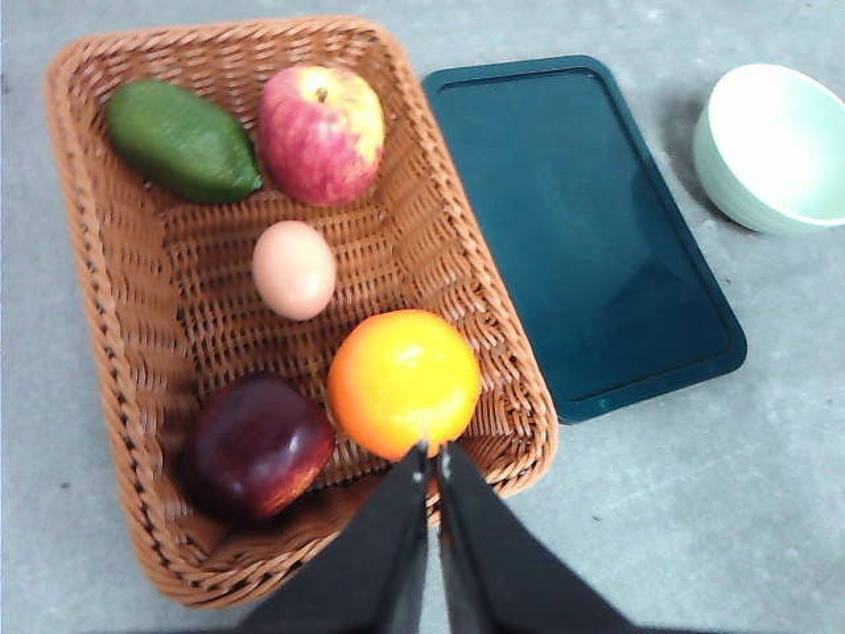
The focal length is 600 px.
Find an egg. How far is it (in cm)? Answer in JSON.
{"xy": [295, 267], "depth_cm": 31.4}
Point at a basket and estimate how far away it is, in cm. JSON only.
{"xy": [180, 322], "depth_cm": 32.7}
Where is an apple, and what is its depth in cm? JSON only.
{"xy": [321, 119], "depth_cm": 31.5}
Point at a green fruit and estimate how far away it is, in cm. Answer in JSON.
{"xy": [180, 139], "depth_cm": 31.5}
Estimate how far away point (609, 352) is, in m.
0.40
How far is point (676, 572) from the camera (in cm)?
35.4
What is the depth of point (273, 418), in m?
0.27
